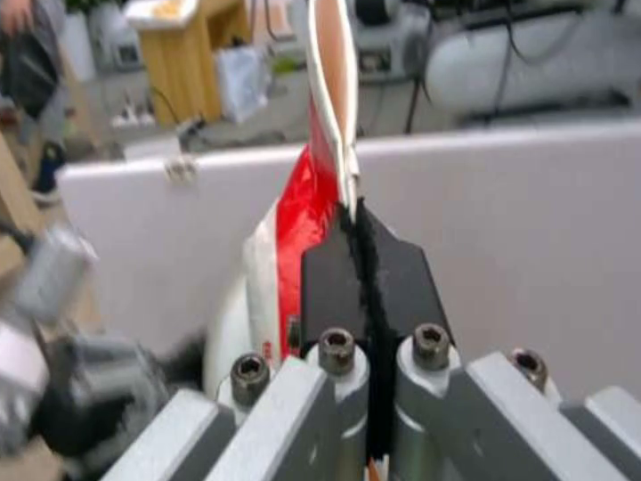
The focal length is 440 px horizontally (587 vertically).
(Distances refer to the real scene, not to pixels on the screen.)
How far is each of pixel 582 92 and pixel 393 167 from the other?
68.1 cm

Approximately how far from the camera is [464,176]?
1.816ft

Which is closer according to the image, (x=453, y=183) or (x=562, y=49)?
(x=453, y=183)

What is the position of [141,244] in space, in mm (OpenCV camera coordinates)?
(-275, 4, 668)

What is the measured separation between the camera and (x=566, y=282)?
0.588 m

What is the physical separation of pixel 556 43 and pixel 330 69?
989 mm

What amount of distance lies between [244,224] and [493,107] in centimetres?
69.3

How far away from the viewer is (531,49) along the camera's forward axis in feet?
3.163

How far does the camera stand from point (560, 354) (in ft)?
2.073

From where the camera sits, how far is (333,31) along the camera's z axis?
0.146m

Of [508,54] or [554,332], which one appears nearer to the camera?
[554,332]

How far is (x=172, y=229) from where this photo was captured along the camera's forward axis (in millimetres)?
648

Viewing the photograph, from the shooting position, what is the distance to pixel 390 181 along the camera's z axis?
22.35 inches

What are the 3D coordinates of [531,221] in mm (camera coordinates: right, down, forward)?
(272, -19, 563)

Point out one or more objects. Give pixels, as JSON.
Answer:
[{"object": "cup", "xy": [314, 210]}]

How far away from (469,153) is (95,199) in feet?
1.772

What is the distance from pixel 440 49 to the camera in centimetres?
104.2

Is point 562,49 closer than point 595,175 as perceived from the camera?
No
